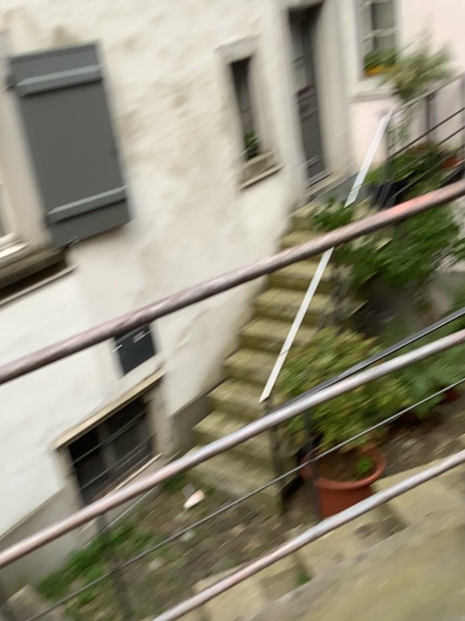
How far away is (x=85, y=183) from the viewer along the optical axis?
4.99m

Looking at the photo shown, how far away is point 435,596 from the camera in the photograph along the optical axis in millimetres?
1750

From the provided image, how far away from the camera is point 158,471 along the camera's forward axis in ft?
4.61

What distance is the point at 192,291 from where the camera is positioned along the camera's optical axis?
1446 millimetres

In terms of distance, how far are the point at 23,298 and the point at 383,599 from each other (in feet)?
11.5

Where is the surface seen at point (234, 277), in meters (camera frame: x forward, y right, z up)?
(1.40, 0.00, 0.06)

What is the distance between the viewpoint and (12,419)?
4.78 m

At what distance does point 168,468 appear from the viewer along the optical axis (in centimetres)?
140

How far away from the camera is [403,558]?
188cm

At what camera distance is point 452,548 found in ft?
6.13

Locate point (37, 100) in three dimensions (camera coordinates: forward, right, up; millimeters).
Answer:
(4593, -1218, 1303)

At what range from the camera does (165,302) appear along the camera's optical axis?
4.57 feet

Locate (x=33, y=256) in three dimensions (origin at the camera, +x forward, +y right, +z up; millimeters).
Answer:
(4701, -1278, 344)
